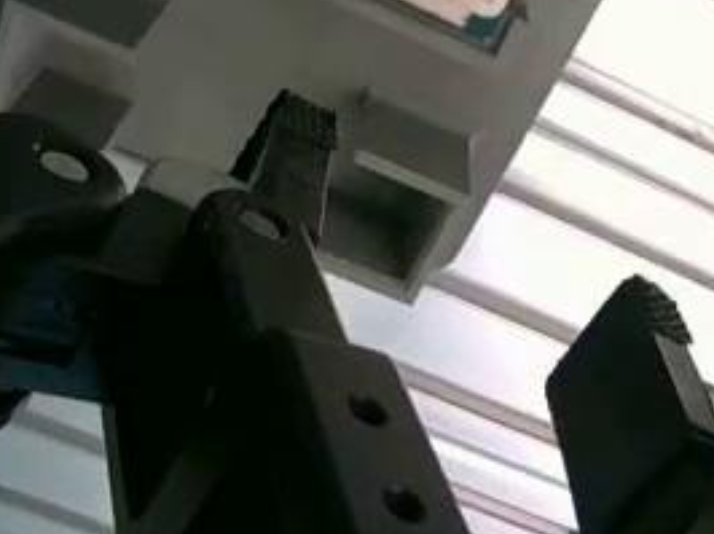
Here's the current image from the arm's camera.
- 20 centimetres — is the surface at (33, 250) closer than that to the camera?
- Yes.
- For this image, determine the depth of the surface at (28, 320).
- The surface at (28, 320) sits about 10.3 centimetres away.
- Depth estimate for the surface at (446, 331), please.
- Approximately 35.4 centimetres.
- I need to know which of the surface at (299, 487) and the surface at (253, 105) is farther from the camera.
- The surface at (253, 105) is the more distant one.
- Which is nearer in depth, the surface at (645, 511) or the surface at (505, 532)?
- I'd say the surface at (645, 511).
